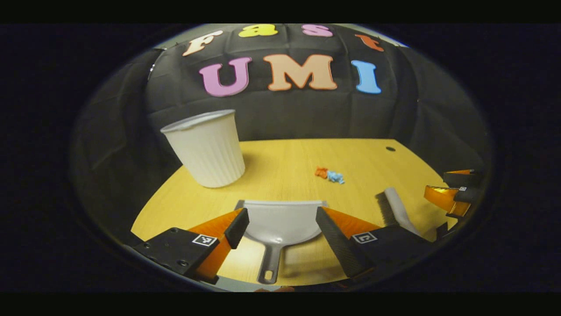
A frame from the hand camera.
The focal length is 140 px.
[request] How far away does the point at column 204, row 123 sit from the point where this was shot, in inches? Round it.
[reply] Maybe 9 in.
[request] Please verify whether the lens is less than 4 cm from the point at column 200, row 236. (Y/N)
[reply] N.
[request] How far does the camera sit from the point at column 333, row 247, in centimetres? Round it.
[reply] Estimated at 8 cm.
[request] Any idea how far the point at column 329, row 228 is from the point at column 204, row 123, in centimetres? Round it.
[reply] That's roughly 26 cm.
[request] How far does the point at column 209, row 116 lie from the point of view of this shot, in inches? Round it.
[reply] About 14 in.
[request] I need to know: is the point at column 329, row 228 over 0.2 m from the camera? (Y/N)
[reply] N.
